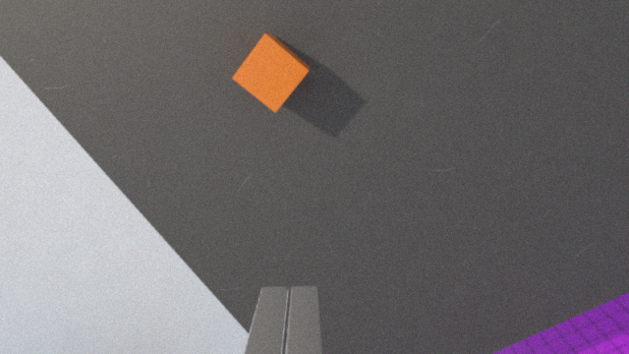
tool tip to the block: 15.1 cm
fingertip plane to point column 123, row 95: 17.2 cm
point column 41, row 1 fingertip range: 25.7 cm
